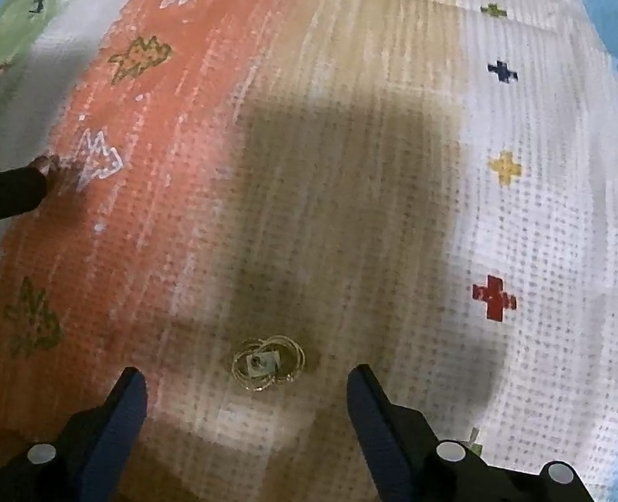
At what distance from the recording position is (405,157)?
0.160m

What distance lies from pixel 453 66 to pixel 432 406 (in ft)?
0.508

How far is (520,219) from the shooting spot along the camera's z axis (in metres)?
0.149

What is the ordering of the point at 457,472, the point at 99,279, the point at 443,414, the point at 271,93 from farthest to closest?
the point at 271,93
the point at 99,279
the point at 443,414
the point at 457,472

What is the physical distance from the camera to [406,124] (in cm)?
16.4

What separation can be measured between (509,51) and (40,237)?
258 mm

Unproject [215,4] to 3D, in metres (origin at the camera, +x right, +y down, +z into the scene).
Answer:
(-0.050, -0.148, 0.199)

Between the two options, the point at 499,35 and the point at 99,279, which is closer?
the point at 99,279

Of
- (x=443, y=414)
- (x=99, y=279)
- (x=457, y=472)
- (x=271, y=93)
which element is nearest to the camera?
(x=457, y=472)

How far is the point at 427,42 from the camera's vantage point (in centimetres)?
18.0

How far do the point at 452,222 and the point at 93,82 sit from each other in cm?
19.9

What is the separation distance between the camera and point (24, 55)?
8.12 inches

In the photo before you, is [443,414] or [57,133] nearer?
[443,414]

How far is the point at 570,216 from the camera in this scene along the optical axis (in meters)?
0.147

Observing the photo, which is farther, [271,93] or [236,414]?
[271,93]

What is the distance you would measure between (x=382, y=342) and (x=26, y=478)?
0.117 m

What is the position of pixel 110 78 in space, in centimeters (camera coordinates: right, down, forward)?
(-10.6, -9.9, 18.6)

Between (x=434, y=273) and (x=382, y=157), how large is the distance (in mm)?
52

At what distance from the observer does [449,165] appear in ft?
0.517

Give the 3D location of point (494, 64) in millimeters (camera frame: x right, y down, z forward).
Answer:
(98, -96, 173)

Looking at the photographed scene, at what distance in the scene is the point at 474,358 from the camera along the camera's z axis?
0.434 ft

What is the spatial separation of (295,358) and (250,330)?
0.019m

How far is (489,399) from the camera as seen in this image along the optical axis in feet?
0.412
